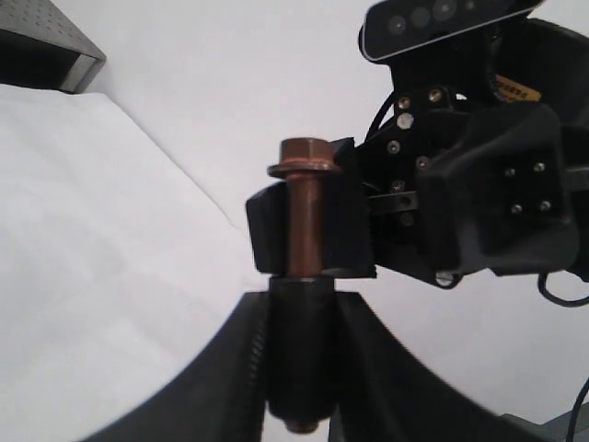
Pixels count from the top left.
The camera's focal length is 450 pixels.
1. Along the viewing direction, how far away is the sleeve near 299,354? [mm]
Seen from the camera, the sleeve near 299,354 lies at a depth of 101 mm.
2. Can you tell if the upright bolt near 301,211 is more than 59 mm away from the camera? Write 1 for yes and 0 for no.
1
3. How far into the scene is the spot at 157,166, counting from the camera? [mm]
The camera sees the spot at 157,166 at a depth of 767 mm.
4. Range to the spot at 463,390? [mm]
The camera is separated from the spot at 463,390 by 753 mm.
5. What's the distance to the spot at 551,393 from the camera position? [mm]
The distance between the camera and the spot at 551,393 comes out to 724 mm.
6. Is the camera more than 700 mm away from the spot at 134,258? Write 1 for yes and 0 for no.
0
7. For this image, is the spot at 527,387 less than 300 mm away from the camera? Write 1 for yes and 0 for no.
0
